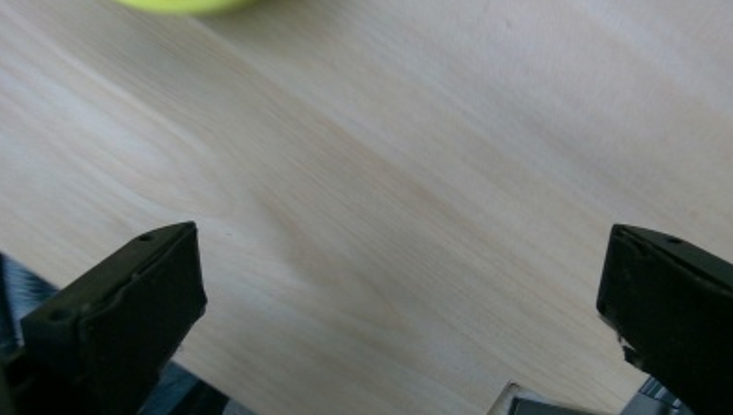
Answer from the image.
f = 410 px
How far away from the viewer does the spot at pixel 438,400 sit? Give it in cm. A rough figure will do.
16 cm
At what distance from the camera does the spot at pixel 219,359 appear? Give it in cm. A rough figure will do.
16 cm
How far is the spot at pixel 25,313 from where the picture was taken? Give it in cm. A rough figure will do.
16 cm
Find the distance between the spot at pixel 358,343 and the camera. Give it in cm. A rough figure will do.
16 cm
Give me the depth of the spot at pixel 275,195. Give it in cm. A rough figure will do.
15 cm
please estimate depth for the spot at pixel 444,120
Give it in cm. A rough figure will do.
15 cm
